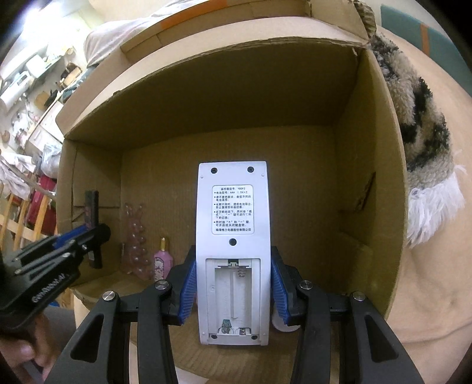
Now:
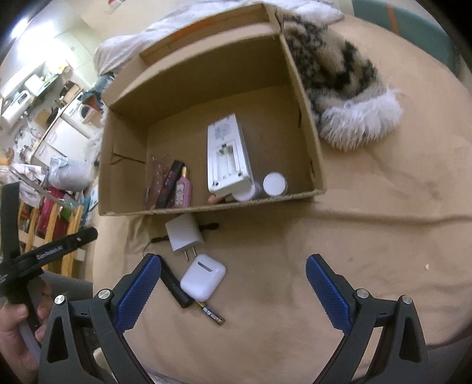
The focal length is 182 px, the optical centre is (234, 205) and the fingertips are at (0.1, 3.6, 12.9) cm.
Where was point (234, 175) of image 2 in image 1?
[245, 333]
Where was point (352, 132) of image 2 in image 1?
[410, 239]
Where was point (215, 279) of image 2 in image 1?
out of view
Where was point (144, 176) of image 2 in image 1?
[118, 226]
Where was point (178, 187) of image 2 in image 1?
[157, 263]
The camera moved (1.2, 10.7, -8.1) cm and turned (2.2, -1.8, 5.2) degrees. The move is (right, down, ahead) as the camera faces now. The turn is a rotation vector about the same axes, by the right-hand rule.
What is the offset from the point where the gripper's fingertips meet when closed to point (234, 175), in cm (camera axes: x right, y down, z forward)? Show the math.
Match in image 1: (245, 333)
Lens distortion: large, but it mostly cancels out here
Without the rotation = (245, 333) rotated by (-2.2, 1.8, -5.2) degrees = (263, 342)
Parallax in y = 342 - 175 = 167 px
Pixels from centre = 342 - 205 = 137 px
Depth = (focal length * move down - pixels from centre * move ahead) / parallax = (182 * 10.7 - 137 * (-8.1)) / 167 = (1947.4 - (-1109.7)) / 167 = 3057.1 / 167 = 18.3 cm
Right of the camera = (x - centre x) * depth / focal length = (234 - 234) * 18.3 / 182 = 0.0 cm
Down from the camera = (y - centre y) * depth / focal length = (175 - 205) * 18.3 / 182 = -3.0 cm
Offset = (right, down, depth) - fingertips = (0.0, -3.0, 18.3) - (0.1, 3.6, 12.9) = (-0.1, -6.6, 5.4) cm
Between the fingers? no
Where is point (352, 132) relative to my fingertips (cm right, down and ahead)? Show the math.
Match in image 1: (410, 239)
Lens distortion: too large to triangulate
Depth ~ 17.4 cm
Right of the camera ~ 14.4 cm
Down from the camera ~ -8.8 cm
Offset = (right, down, depth) - fingertips = (14.4, -8.8, 17.4) - (0.1, 3.6, 12.9) = (14.3, -12.4, 4.5) cm
Between the fingers? no
